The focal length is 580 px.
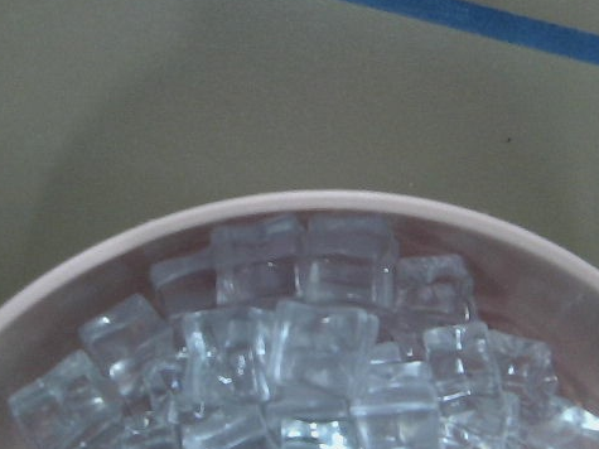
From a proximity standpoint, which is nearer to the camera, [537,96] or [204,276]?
[204,276]

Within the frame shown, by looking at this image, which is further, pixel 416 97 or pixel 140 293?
pixel 416 97

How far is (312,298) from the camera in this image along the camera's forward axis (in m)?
0.155

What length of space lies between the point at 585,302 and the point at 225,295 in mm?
87

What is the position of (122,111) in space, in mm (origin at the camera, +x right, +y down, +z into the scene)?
(-63, -40, 203)

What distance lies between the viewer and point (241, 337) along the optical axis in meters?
0.157

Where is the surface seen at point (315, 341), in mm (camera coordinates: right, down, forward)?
(4, 30, 155)

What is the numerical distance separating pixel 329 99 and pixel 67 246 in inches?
4.32

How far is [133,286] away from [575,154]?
0.163 metres

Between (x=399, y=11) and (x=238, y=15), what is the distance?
0.185ft

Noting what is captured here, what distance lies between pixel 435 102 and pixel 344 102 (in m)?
0.033

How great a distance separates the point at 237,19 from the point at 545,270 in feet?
0.430

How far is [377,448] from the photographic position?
156 mm

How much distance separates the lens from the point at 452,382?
0.166m

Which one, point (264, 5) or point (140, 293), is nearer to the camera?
point (140, 293)

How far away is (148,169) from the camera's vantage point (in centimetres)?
20.8

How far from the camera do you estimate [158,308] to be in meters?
0.172

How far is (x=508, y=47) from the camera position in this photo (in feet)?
0.685

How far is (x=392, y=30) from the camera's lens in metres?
0.205

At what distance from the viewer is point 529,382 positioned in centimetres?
17.3

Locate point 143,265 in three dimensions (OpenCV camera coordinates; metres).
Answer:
(-0.045, 0.012, 0.165)
